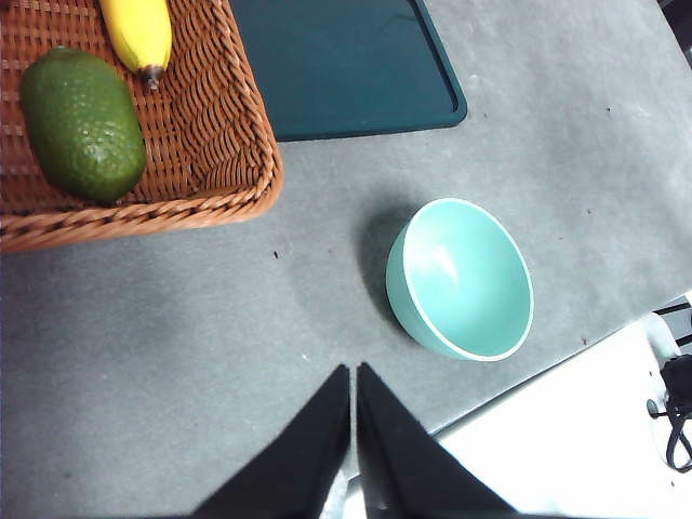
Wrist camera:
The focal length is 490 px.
<question>Point to a banana, then give the depth in inches.</question>
<answer>(141, 31), 11.4 in</answer>
<question>The surface at (244, 18) or the surface at (88, 371): which one is nearer the camera?</question>
<answer>the surface at (88, 371)</answer>
<question>What's the depth of the surface at (294, 497) in this frame?</question>
<answer>2.8 in</answer>
